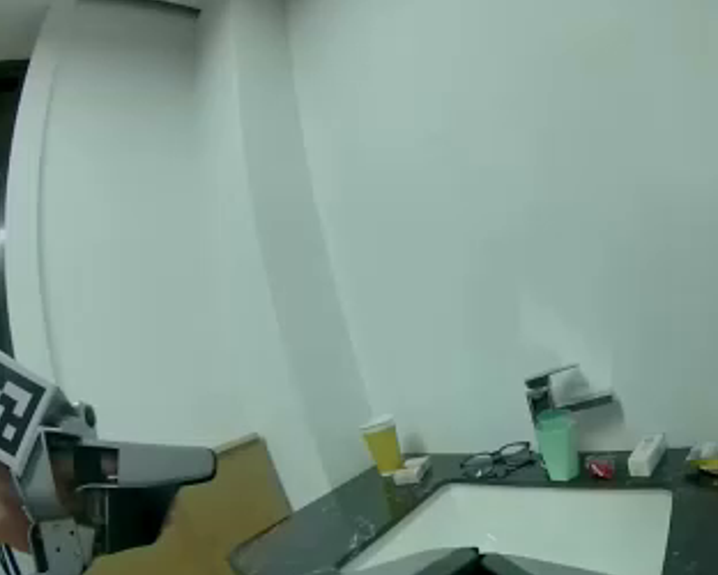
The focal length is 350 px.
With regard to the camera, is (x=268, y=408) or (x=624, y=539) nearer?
(x=624, y=539)

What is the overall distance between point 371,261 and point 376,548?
0.646m

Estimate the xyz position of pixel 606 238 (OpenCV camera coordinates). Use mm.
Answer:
(385, -102, 476)

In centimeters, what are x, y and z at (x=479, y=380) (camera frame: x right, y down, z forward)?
(24.4, 18.9, 67.0)

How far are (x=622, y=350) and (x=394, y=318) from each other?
1.717 ft

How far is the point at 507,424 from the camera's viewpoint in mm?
620

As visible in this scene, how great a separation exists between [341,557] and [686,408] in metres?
0.616

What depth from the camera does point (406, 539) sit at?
0.454 meters

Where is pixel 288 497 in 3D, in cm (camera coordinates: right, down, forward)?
(-26.1, 64.4, 101.1)

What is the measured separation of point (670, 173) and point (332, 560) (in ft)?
2.649

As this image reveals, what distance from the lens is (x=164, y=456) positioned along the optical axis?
218 mm

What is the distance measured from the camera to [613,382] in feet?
1.505

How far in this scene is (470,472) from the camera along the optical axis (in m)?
0.584

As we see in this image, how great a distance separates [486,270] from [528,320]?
13.1 cm

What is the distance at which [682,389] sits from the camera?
36.5 cm

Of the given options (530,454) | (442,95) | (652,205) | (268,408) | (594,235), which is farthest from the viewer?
(268,408)

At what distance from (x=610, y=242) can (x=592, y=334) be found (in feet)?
0.526

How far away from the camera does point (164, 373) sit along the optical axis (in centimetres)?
164.7

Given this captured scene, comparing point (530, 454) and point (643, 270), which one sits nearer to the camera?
point (643, 270)

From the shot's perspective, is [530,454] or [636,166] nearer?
[636,166]

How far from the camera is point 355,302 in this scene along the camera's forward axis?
95.5 cm

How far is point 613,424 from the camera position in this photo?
0.451 m

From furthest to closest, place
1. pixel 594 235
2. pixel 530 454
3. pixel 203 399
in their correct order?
1. pixel 203 399
2. pixel 530 454
3. pixel 594 235
